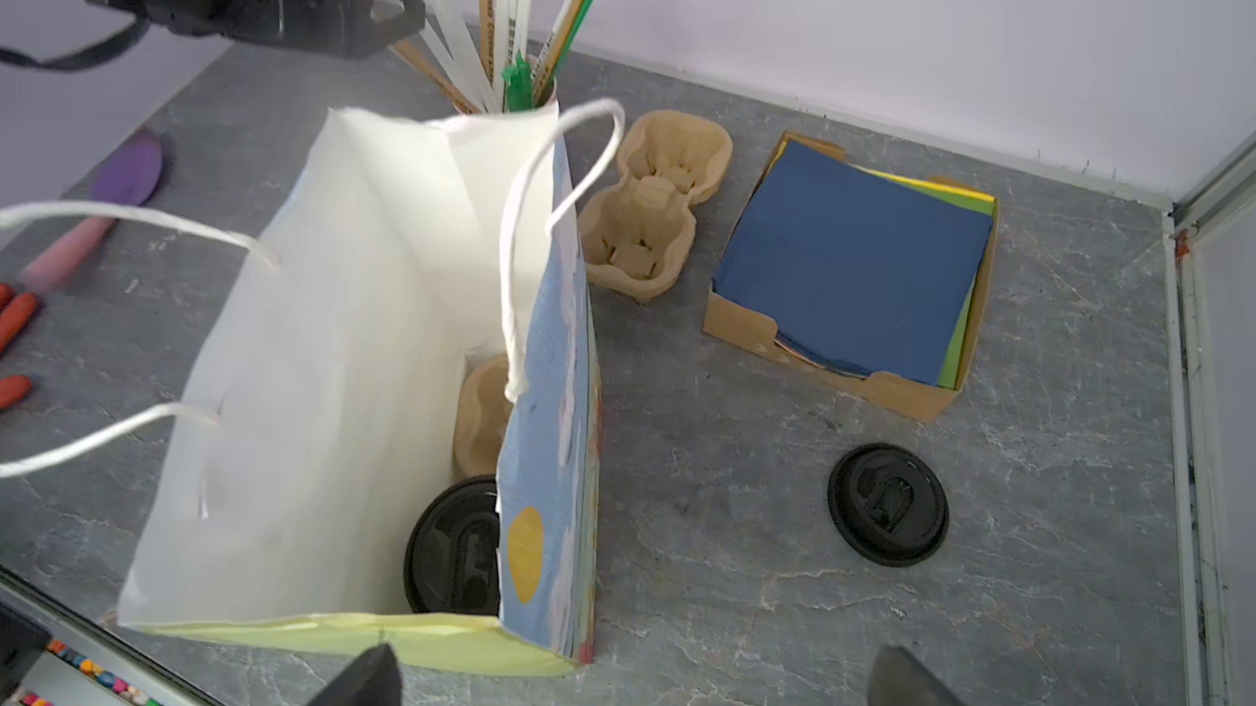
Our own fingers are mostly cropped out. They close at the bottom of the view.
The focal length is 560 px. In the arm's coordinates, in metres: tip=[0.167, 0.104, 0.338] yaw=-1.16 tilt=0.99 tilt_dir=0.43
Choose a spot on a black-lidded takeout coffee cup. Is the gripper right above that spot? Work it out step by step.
Black-lidded takeout coffee cup: at (451, 547)
Where the gripper would land: (638, 697)
Error right in the picture: about -0.102 m
Error up in the picture: about 0.067 m
Picture right, in the arm's axes = (cos(yaw), sin(yaw)) = (cos(-1.16), sin(-1.16)) = (0.399, -0.917)
Picture up, in the arm's axes = (-sin(yaw), cos(yaw)) = (0.917, 0.399)
Move = error right * picture right + error up * picture up = -0.102 * (0.399, -0.917) + 0.067 * (0.917, 0.399) = (0.021, 0.120) m
Target = tip + move = (0.167, 0.104) + (0.021, 0.120) = (0.188, 0.224) m
Length of the move = sqrt(0.021^2 + 0.120^2) = 0.122 m
Lined up (within 0.02 m)? 0.122 >= 0.02, so no
